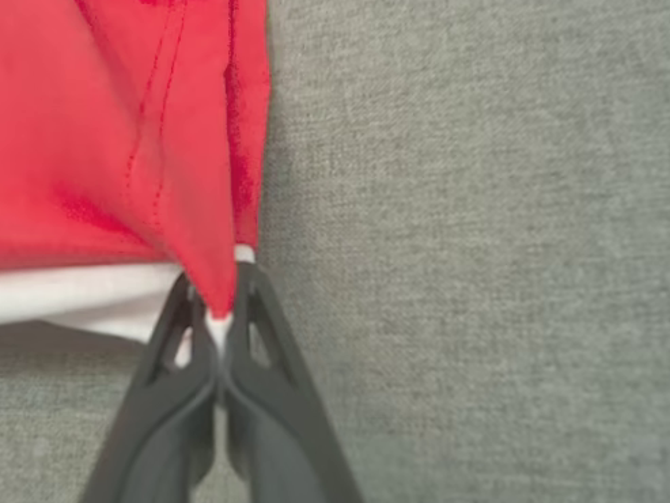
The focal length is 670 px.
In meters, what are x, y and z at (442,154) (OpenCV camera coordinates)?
(0.021, -0.019, 0.140)

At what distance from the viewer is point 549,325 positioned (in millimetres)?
123

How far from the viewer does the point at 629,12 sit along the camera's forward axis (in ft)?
0.463

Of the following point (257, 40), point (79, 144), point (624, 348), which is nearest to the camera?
point (624, 348)

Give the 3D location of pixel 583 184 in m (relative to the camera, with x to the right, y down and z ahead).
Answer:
(0.044, -0.012, 0.130)

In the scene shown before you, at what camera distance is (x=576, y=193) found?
0.426 feet

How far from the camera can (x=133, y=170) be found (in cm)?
12.9

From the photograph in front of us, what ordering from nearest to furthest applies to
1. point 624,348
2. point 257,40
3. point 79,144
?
1. point 624,348
2. point 79,144
3. point 257,40

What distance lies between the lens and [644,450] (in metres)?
0.113

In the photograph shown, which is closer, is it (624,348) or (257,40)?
(624,348)

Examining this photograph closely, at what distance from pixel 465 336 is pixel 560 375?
1.6 centimetres

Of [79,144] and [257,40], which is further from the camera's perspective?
[257,40]

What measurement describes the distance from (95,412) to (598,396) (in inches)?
3.76

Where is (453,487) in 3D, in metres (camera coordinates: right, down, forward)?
(0.019, 0.039, 0.117)

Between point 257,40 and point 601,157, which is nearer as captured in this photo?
point 601,157

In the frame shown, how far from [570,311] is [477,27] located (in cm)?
6.4

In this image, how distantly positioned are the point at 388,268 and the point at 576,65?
0.054m

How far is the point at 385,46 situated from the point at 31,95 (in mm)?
87

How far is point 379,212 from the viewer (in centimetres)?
13.8

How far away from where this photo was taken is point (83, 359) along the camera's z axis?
144mm

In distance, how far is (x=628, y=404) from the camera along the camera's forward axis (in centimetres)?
11.5

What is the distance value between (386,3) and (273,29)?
1.08 inches

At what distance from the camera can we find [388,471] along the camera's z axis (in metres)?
0.120
